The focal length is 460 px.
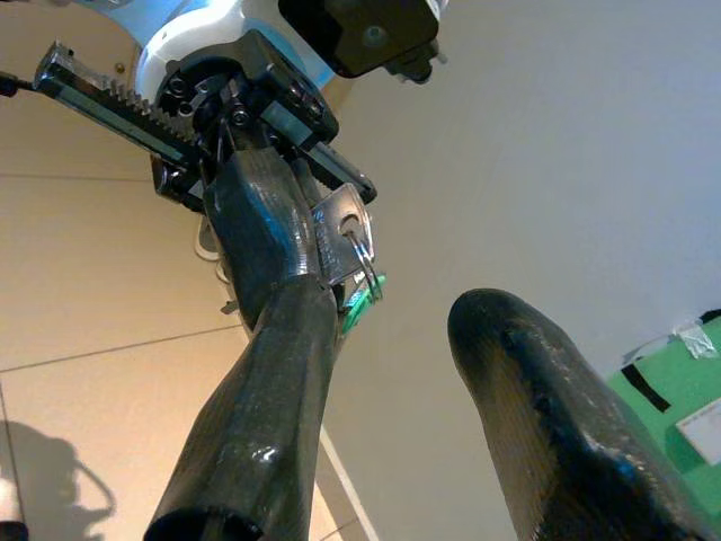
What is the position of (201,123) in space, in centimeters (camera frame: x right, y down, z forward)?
(-4.9, -4.4, 14.3)

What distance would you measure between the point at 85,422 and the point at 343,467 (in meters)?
0.49

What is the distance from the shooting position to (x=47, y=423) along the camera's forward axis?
2.663ft

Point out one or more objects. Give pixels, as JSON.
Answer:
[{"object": "key ring", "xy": [364, 262]}]

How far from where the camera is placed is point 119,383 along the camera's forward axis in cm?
89.0

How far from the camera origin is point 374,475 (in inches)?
34.85

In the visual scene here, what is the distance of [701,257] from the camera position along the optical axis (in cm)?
48.7

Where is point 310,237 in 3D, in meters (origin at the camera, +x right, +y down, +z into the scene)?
(-0.013, -0.007, 0.121)

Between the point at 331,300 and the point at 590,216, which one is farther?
the point at 590,216

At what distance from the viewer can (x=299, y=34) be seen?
0.15 metres

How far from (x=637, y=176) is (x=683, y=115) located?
73 mm

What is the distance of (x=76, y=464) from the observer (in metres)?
0.80

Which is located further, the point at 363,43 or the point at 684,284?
the point at 684,284

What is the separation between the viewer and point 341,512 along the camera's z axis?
3.087ft

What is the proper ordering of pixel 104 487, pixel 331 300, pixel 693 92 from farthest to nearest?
pixel 104 487 > pixel 693 92 > pixel 331 300

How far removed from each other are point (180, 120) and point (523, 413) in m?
0.13

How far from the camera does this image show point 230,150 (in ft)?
0.43

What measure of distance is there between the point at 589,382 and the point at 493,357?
0.02 meters
